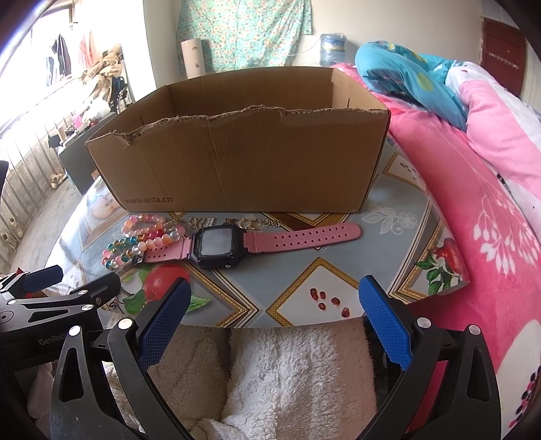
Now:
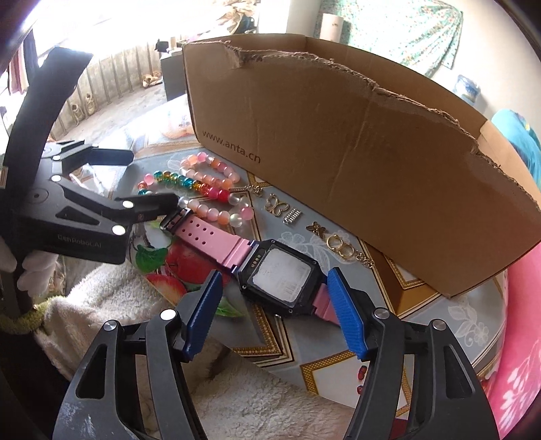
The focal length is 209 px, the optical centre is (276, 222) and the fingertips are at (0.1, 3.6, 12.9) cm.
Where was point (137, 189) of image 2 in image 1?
[101, 264]
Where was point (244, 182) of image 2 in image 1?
[169, 219]
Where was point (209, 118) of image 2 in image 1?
[126, 188]
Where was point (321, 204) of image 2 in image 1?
[223, 202]
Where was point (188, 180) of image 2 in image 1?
[133, 238]
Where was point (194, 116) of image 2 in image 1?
[115, 192]
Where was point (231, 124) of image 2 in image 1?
[141, 185]
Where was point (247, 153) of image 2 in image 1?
[161, 199]
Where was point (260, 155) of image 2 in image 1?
[170, 195]
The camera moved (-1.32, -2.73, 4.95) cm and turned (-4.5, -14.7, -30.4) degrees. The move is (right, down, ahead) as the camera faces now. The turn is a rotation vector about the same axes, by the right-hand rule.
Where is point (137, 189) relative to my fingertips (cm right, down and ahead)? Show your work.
Same point in image 1: (101, 264)
Lens distortion: too large to triangulate
Depth by eye ≈ 14.9 cm
Right of the camera ≈ -12.0 cm
Down from the camera ≈ -2.9 cm
Offset = (right, down, depth) - fingertips = (-12.0, -2.9, 14.9) - (0.1, 3.6, 12.9) = (-12.1, -6.5, 2.0) cm
Would the fingertips close on that exact spot? no
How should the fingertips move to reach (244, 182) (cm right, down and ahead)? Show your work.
Same point in image 1: (169, 219)
Lens distortion: too large to triangulate
Depth by eye ≈ 15.7 cm
Right of the camera = (x - centre x) · depth / focal length = (244 - 276) · 15.7 / 209 = -2.4 cm
Down from the camera = (y - centre y) · depth / focal length = (182 - 222) · 15.7 / 209 = -3.0 cm
Offset = (right, down, depth) - fingertips = (-2.4, -3.0, 15.7) - (0.1, 3.6, 12.9) = (-2.5, -6.6, 2.8) cm
Would the fingertips close on that exact spot? no
